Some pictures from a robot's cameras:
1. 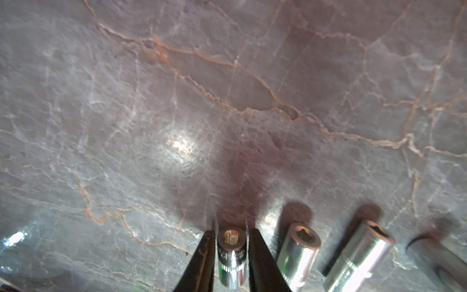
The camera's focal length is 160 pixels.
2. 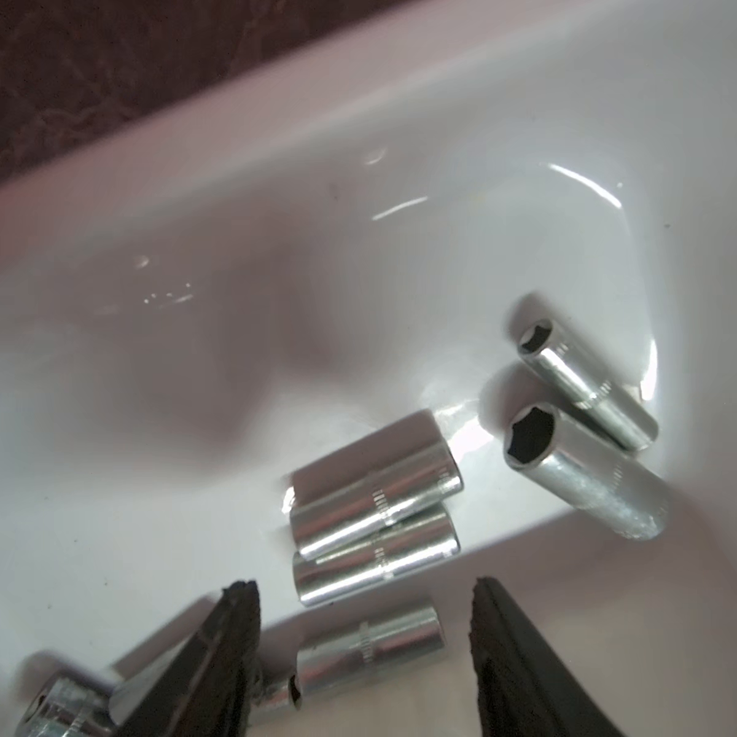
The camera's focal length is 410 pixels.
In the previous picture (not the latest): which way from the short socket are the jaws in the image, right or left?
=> left
